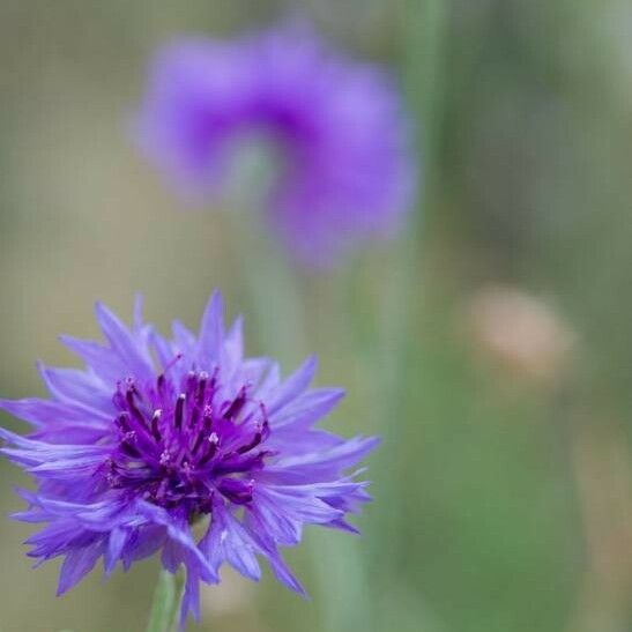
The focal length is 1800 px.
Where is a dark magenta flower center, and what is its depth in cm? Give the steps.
Position in the image: (186, 441)
Opposite edges: (117, 439), (269, 452)
Size in the image = √((269 − 117)² + (452 − 439)²) = 153 px
Real size ≈ 1.4 cm
Distance from the camera = focal length × real size / size in the image = 1800 × 1.4 / 153 = 16.5 cm
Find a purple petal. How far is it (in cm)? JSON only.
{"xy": [124, 343], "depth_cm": 16.7}
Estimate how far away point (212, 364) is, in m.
0.173
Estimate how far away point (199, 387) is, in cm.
16.8
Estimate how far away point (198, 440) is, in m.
0.165
